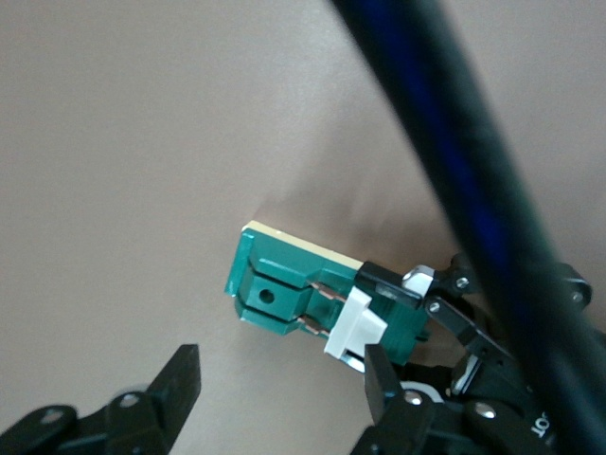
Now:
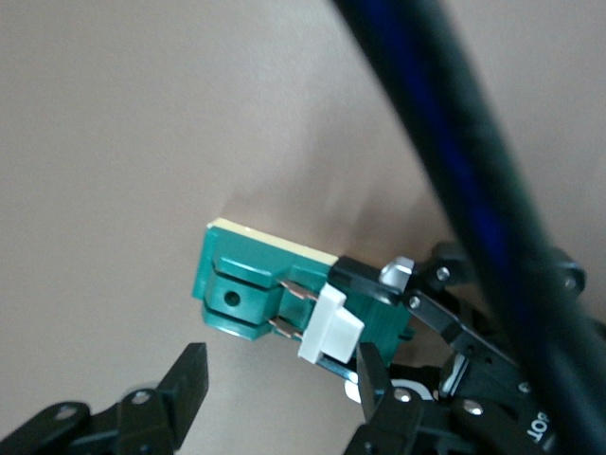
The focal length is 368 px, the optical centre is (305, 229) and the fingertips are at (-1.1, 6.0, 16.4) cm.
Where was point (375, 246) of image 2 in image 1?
[398, 254]
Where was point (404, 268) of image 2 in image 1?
[425, 275]
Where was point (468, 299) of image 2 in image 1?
[482, 306]
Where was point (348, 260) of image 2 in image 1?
[373, 265]
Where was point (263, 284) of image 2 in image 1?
[296, 285]
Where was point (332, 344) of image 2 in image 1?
[356, 342]
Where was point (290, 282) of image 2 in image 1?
[319, 283]
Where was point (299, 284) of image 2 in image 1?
[328, 286]
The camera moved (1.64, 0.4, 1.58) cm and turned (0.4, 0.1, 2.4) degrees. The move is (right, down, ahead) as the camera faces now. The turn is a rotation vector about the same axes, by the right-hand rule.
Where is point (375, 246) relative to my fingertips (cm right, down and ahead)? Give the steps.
In image 1: (398, 254)
Lens distortion: small
Without the rotation = (398, 254) rotated by (-0.4, -0.1, -2.4) degrees = (398, 253)
Shift in x = 398 - 375 = 23 px
Pixels from centre = 398 - 305 = 93 px
Depth = (focal length × move right - pixels from centre × move ahead) / shift = (368 × 1.64 - 93 × 1.58) / 23 = (603.52 - 146.94) / 23 = 456.58 / 23 = 19.9 cm
Right of the camera = (x - centre x) × depth / focal length = (375 - 305) × 19.9 / 368 = 3.8 cm
Down from the camera = (y - centre y) × depth / focal length = (246 - 229) × 19.9 / 368 = 0.9 cm
Offset = (right, down, depth) - fingertips = (3.8, 0.9, 19.9) - (-1.1, 6.0, 16.4) = (4.9, -5.1, 3.5) cm
Between the fingers? no
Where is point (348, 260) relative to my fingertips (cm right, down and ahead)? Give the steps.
In image 1: (373, 265)
Lens distortion: small
Without the rotation = (373, 265) rotated by (-0.4, -0.1, -2.4) degrees = (374, 265)
Shift in x = 374 - 348 = 26 px
Pixels from centre = 374 - 305 = 69 px
Depth = (focal length × move right - pixels from centre × move ahead) / shift = (368 × 1.64 - 69 × 1.58) / 26 = (603.52 - 109.02) / 26 = 494.5 / 26 = 19.0 cm
Right of the camera = (x - centre x) × depth / focal length = (348 - 305) × 19.0 / 368 = 2.2 cm
Down from the camera = (y - centre y) × depth / focal length = (260 - 229) × 19.0 / 368 = 1.6 cm
Offset = (right, down, depth) - fingertips = (2.2, 1.6, 19.0) - (-1.1, 6.0, 16.4) = (3.3, -4.4, 2.6) cm
Between the fingers? no
